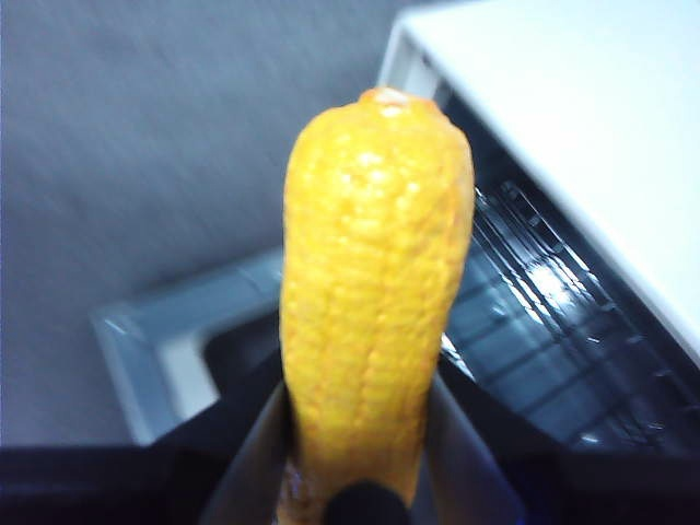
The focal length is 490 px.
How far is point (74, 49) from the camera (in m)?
0.436
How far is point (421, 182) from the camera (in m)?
0.081
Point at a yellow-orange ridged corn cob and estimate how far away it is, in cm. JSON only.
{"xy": [372, 296], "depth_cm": 8.5}
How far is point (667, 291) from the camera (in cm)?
16.3
